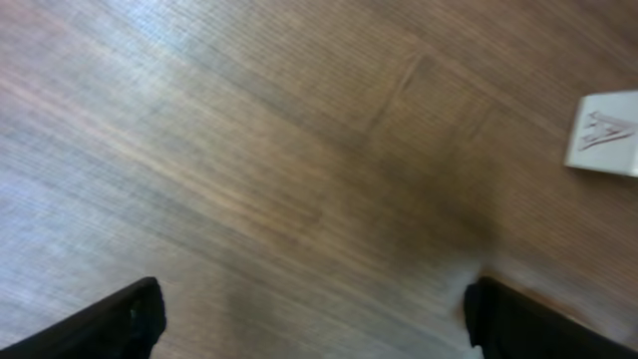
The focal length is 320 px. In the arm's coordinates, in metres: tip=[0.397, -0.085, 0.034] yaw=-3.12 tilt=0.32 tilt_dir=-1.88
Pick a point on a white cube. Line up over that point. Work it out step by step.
White cube: pixel (603, 144)
Where the gripper would land: (306, 243)
Error right in the image ≈ 0.115 m
Error up in the image ≈ 0.044 m
Image right, in the arm's axes = (cos(yaw), sin(yaw)) = (cos(-3.12), sin(-3.12)) = (-1.000, -0.022)
Image up, in the arm's axes = (-sin(yaw), cos(yaw)) = (0.022, -1.000)
Move = error right * image right + error up * image up = 0.115 * (-1.000, -0.022) + 0.044 * (0.022, -1.000) = (-0.114, -0.047) m
Target = tip + move = (0.397, -0.085) + (-0.114, -0.047) = (0.283, -0.132) m
Distance to move = sqrt((-0.114)^2 + (-0.047)^2) = 0.123 m
Already lined up (within 0.02 m)? 0.123 >= 0.02, so no
